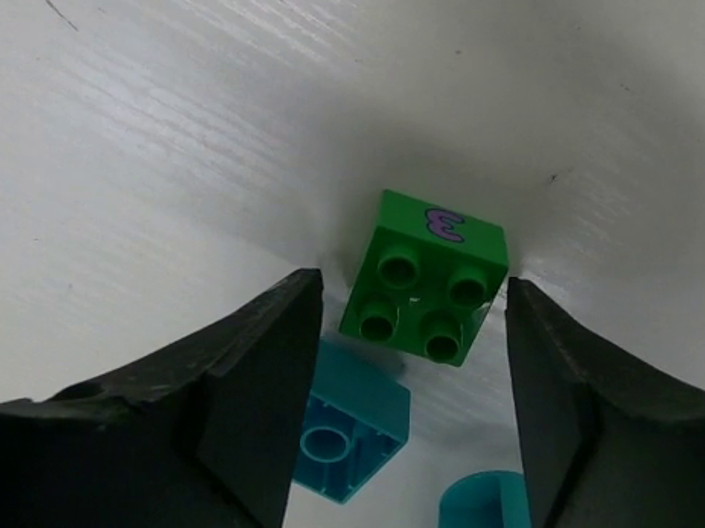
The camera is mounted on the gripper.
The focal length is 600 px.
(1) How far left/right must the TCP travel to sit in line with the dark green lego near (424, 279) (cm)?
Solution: Right by 0.4cm
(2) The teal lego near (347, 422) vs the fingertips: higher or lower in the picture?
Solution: Lower
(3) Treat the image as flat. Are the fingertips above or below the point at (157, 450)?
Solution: Above
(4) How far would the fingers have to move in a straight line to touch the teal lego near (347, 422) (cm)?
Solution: About 4.0cm
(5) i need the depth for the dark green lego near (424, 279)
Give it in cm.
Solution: About 13.5cm
